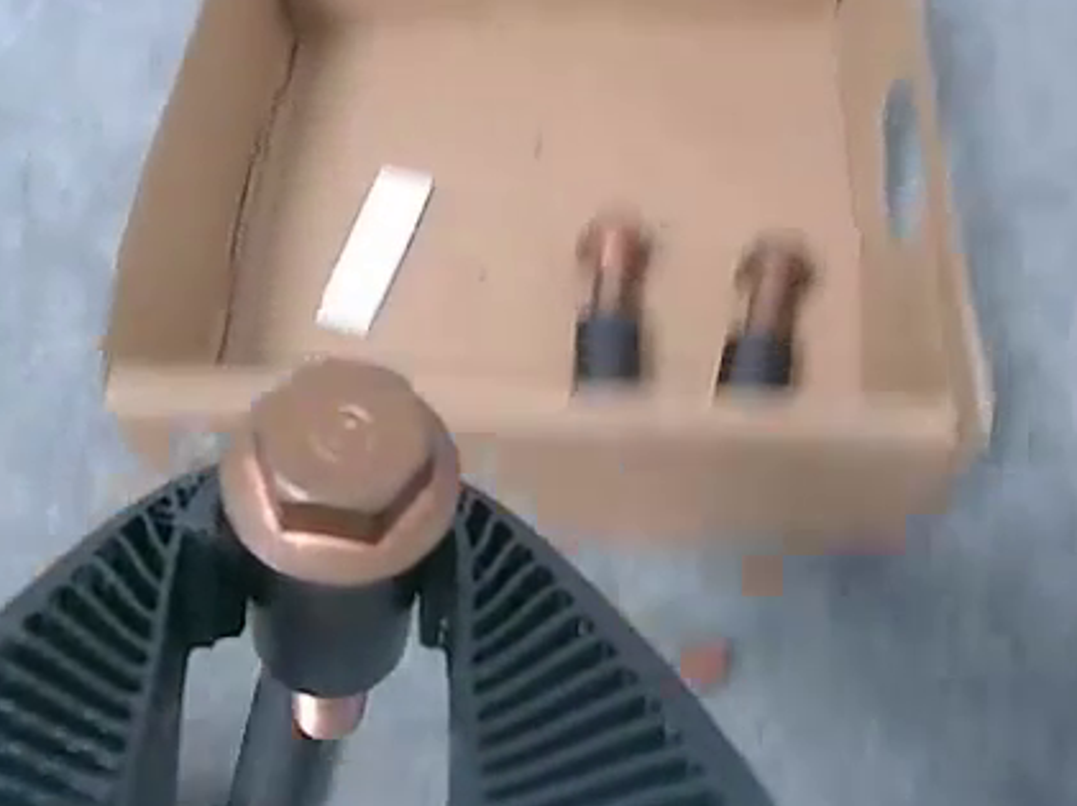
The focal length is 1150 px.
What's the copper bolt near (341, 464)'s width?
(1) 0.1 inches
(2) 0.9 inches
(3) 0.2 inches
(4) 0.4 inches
(2)
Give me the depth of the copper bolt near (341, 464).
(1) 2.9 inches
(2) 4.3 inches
(2)
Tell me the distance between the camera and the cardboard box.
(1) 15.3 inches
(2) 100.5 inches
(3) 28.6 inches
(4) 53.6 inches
(1)
